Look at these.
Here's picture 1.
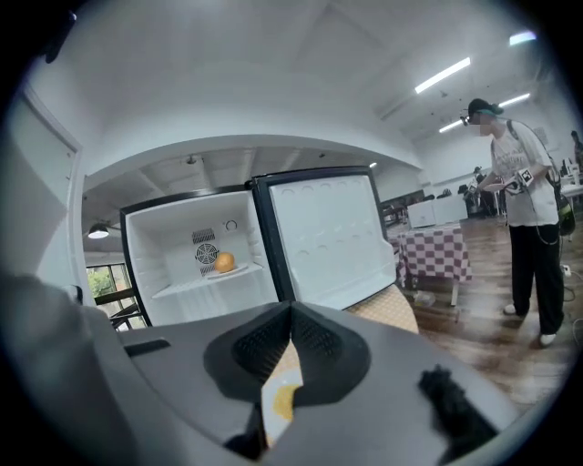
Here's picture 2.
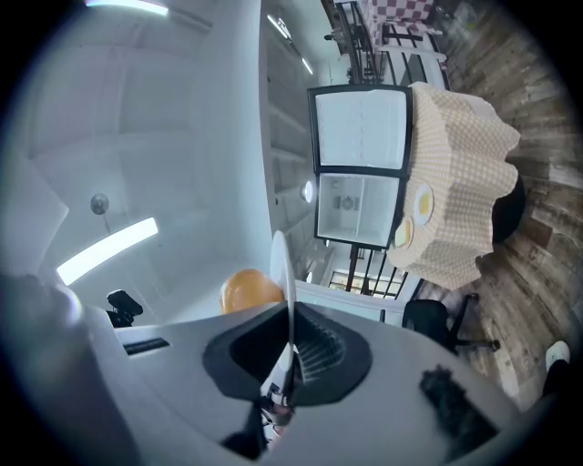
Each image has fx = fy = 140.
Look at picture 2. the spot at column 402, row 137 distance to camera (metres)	0.405
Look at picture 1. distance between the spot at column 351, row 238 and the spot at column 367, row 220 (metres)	0.092
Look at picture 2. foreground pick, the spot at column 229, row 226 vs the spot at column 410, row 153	spot at column 410, row 153
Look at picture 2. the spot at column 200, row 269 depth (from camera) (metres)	2.494
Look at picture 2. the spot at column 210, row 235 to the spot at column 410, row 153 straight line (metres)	3.201
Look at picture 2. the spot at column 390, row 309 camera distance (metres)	1.521
